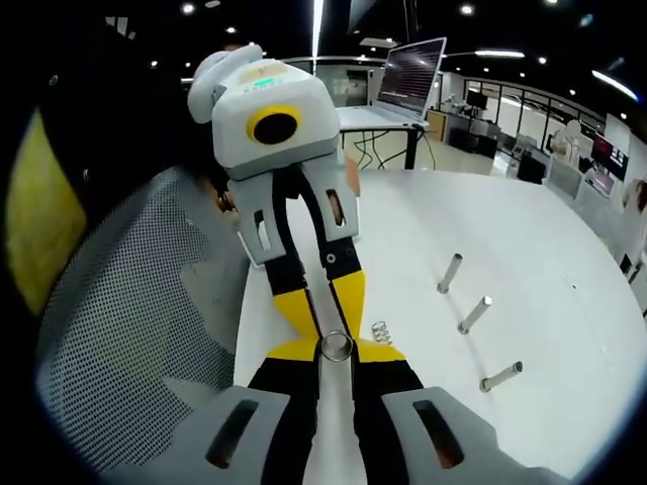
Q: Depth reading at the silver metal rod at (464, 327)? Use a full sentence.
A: Along the camera's viewing axis, the silver metal rod at (464, 327) is 19.4 cm out.
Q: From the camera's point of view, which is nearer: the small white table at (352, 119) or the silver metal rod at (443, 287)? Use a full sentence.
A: For the small white table at (352, 119) versus the silver metal rod at (443, 287), closer to the camera is the silver metal rod.
